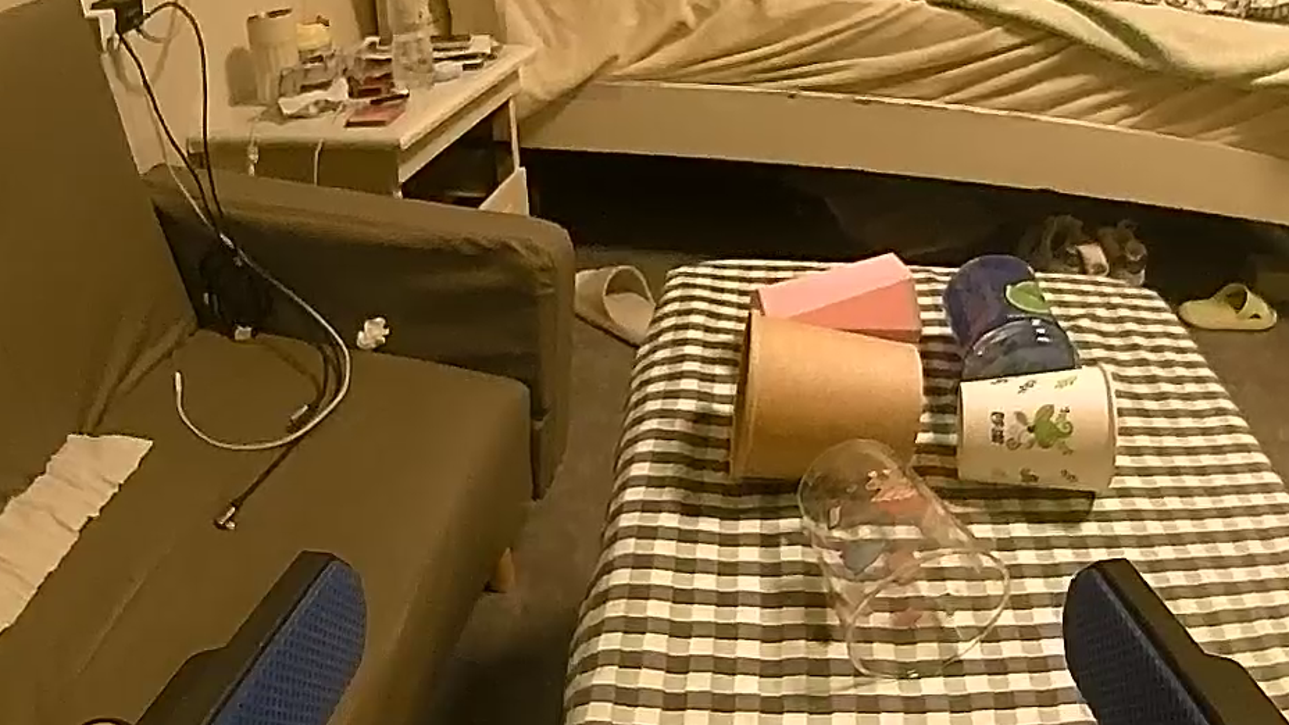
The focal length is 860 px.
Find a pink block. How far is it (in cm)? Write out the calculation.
Location: (870, 293)
Opposite edges: (754, 297), (916, 297)
Size in the image = 916 - 754 = 162 px
Physical size ≈ 9.8 cm
Depth = focal length * physical size / size in the image = 860 * 9.8 / 162 = 52.0 cm
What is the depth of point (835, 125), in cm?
146.5
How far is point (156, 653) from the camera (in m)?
0.531
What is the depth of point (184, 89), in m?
1.044
